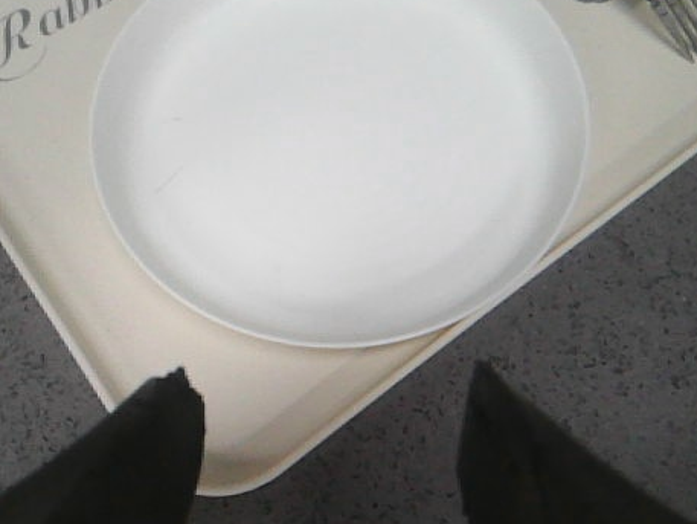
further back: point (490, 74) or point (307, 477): Point (490, 74).
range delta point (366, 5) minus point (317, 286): 1.9 inches.
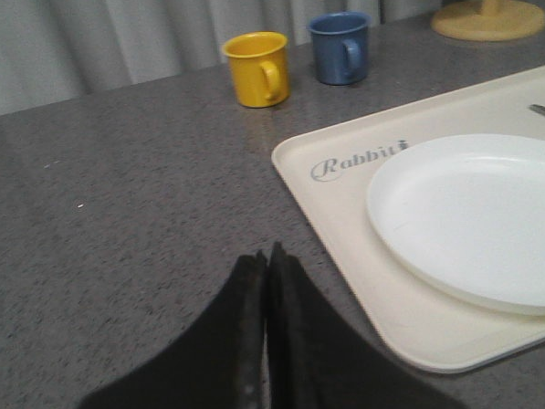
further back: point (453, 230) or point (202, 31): Point (202, 31).
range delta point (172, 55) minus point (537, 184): 11.7 inches.
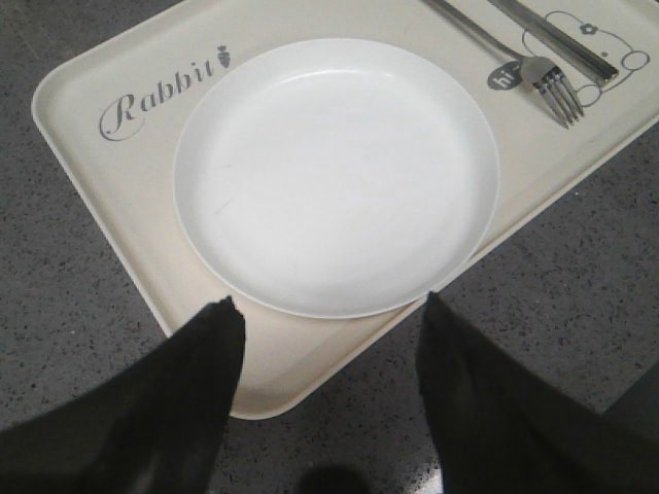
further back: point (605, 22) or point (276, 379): Point (605, 22).
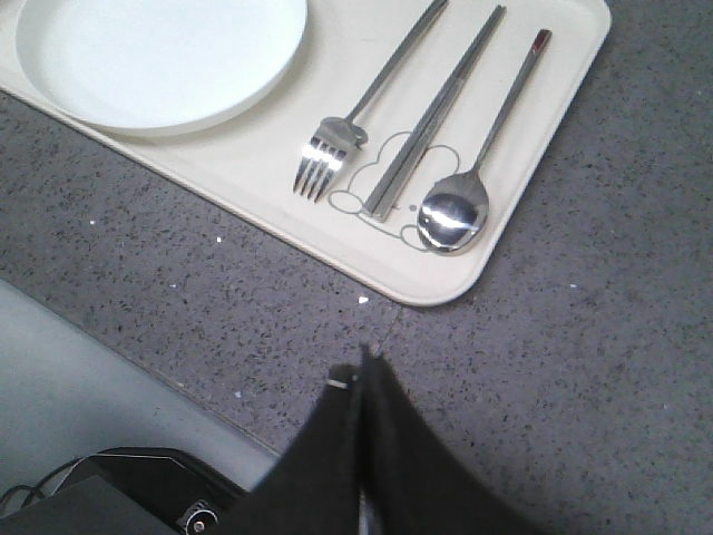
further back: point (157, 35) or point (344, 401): Point (157, 35).
